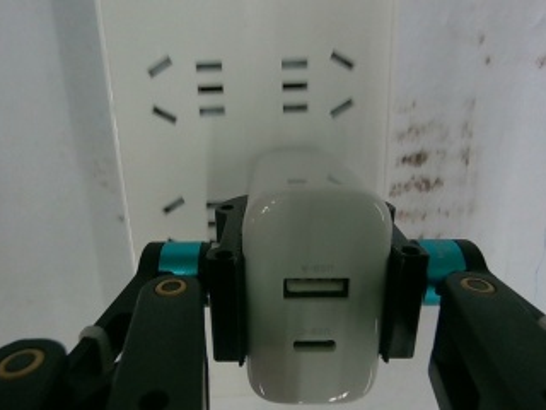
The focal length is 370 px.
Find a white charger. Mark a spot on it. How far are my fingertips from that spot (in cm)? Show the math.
Where the fingertips would meet: at (291, 226), depth ~ 11.2 cm
White charger: at (316, 224), depth ~ 7.3 cm
Forward = object depth - fingertip depth = 7.3 - 11.2 = -3.9 cm
Right of the fingertips ~ 0.2 cm
Down from the fingertips ~ -0.3 cm
Distance = sqrt(forward**2 + right**2 + down**2) = sqrt((-3.9)**2 + 0.2**2 + (-0.3)**2) = 3.9 cm
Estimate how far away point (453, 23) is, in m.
0.135
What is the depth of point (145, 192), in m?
0.117
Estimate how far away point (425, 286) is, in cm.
7.9
